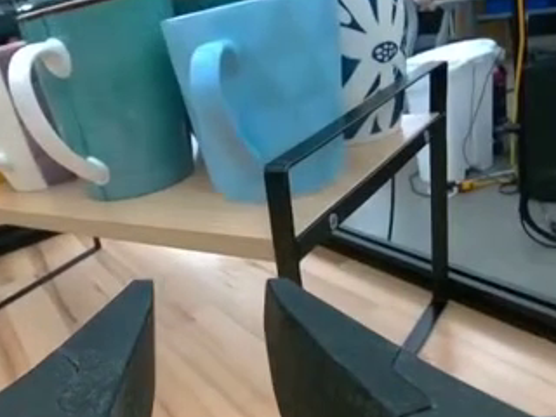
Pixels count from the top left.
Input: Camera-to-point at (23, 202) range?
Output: Roughly 37.4 cm from the viewpoint.
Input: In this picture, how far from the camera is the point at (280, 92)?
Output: Roughly 27.0 cm from the viewpoint.
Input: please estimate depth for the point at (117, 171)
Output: That's 33.1 cm.
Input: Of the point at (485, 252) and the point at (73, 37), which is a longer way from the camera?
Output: Probably the point at (485, 252).
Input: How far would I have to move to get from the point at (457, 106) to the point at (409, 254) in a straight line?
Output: About 240.5 cm, straight-line.
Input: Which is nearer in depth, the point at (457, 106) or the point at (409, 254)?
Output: The point at (409, 254), I think.
